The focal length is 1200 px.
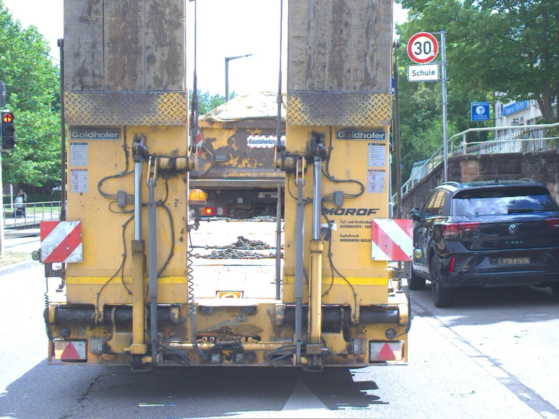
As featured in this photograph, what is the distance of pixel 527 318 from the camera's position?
13.8 meters

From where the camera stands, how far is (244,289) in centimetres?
887

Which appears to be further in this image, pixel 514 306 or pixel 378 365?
pixel 514 306

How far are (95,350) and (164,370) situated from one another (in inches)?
22.7

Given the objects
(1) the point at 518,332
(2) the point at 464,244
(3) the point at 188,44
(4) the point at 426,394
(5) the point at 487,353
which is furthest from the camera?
(2) the point at 464,244

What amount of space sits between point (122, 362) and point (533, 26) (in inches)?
714

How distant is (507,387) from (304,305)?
2.02 meters

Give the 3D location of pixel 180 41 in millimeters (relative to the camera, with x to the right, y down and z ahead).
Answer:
(-671, -1131, 8079)

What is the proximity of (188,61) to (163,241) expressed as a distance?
4.00ft

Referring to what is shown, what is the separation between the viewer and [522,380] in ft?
31.4

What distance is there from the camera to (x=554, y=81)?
24963mm

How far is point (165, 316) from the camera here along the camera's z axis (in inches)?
326

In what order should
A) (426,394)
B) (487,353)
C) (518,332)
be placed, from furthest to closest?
1. (518,332)
2. (487,353)
3. (426,394)

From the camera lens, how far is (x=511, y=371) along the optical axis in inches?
395

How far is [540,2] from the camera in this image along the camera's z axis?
23.9 metres

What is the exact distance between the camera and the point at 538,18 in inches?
979

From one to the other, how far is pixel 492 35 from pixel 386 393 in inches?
677

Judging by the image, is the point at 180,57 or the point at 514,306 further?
the point at 514,306

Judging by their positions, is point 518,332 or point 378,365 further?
point 518,332

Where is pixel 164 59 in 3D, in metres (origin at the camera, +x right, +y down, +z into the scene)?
(-0.78, -1.00, 8.06)

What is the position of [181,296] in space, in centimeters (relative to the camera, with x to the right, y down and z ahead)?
(-67, 59, 826)

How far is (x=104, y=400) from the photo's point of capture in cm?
859

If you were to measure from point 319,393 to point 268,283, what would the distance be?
906 millimetres
